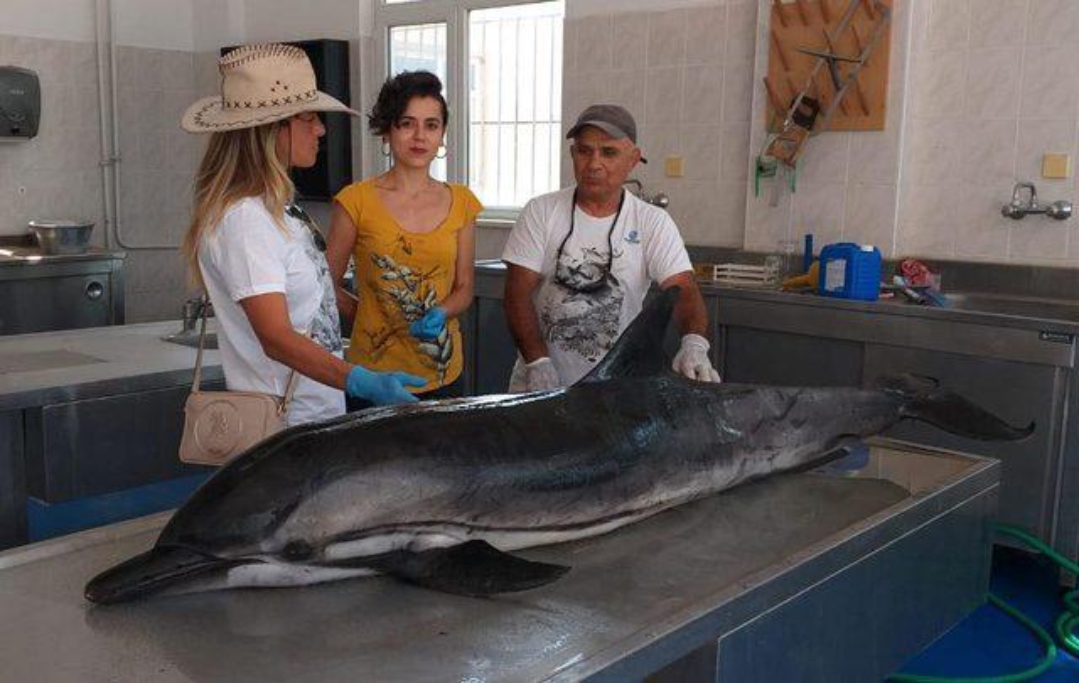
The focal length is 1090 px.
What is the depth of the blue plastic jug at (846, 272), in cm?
468.8
